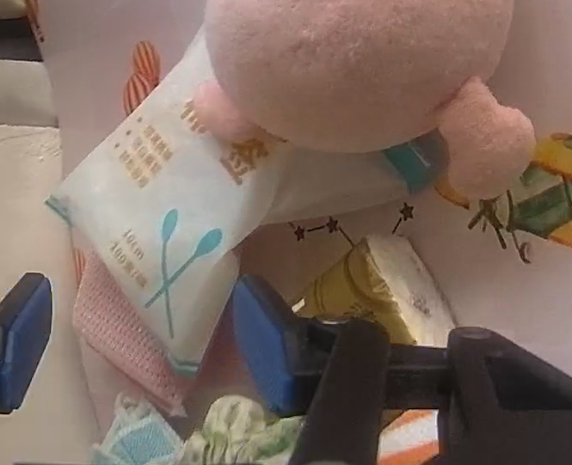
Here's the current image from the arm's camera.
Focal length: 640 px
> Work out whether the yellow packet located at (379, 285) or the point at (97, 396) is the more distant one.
The point at (97, 396) is more distant.
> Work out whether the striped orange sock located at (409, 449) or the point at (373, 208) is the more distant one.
The point at (373, 208) is more distant.
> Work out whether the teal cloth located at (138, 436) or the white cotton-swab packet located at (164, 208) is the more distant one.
The teal cloth is more distant.
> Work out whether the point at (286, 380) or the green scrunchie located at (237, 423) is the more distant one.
The green scrunchie located at (237, 423) is more distant.
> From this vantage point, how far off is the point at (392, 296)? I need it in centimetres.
Close to 19.4 centimetres.
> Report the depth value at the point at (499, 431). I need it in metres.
Estimated at 0.072 metres.
